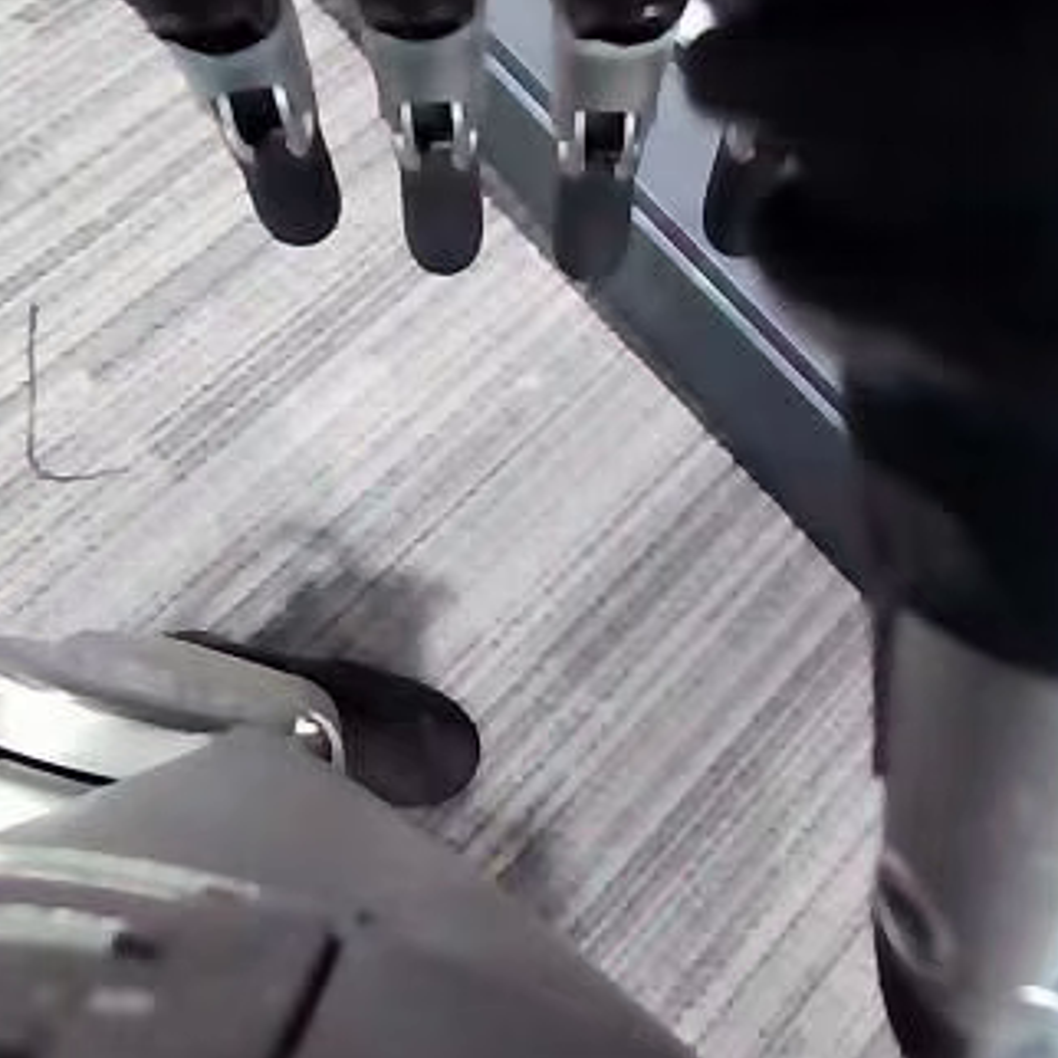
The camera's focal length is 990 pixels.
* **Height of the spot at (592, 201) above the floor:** 408mm.
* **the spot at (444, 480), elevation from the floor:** 0mm.
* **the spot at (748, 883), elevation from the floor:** 0mm.
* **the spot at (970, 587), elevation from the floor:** 501mm.
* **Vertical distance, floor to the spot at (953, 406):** 512mm.
